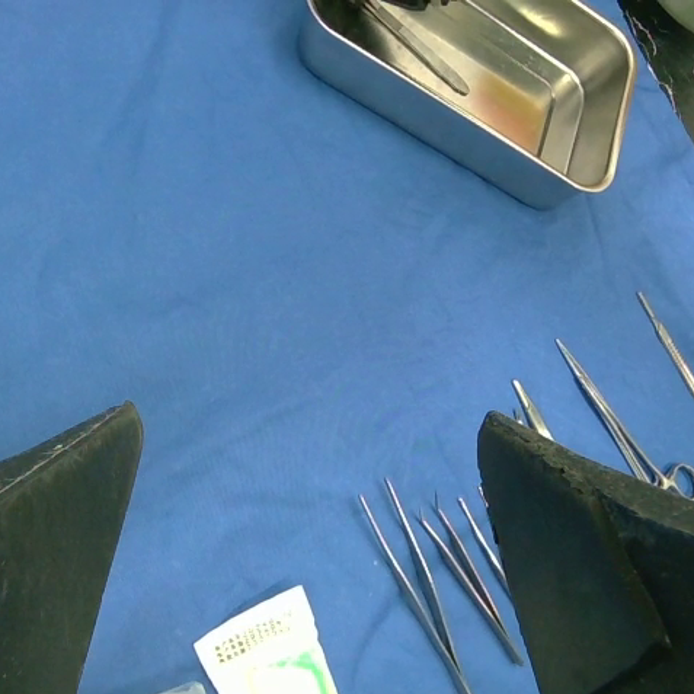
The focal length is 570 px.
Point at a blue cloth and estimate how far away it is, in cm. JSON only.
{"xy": [117, 202], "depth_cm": 31.0}
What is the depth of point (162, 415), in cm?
29.4
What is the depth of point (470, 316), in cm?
37.6
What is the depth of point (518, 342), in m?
0.385
